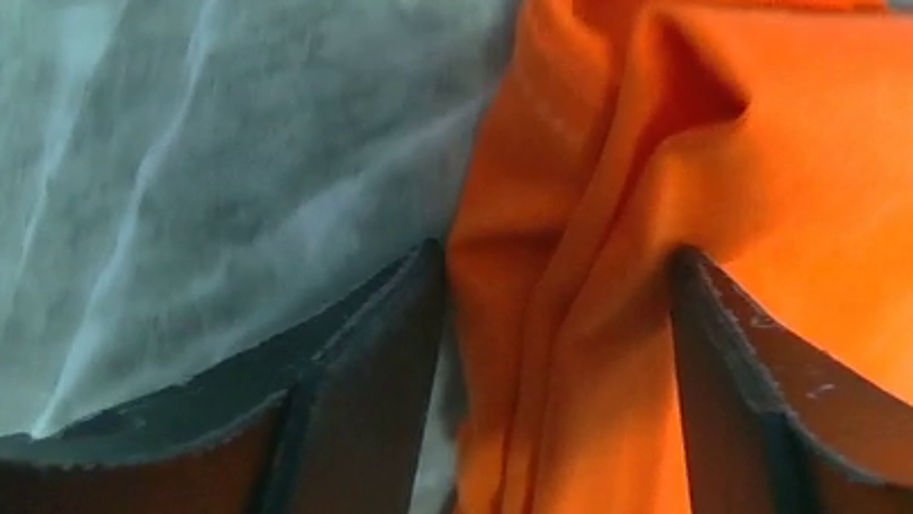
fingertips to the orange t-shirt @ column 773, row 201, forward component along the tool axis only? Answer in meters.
0.009 m

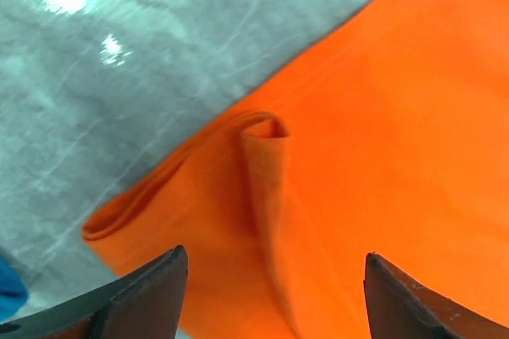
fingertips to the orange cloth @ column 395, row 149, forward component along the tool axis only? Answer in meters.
0.106 m

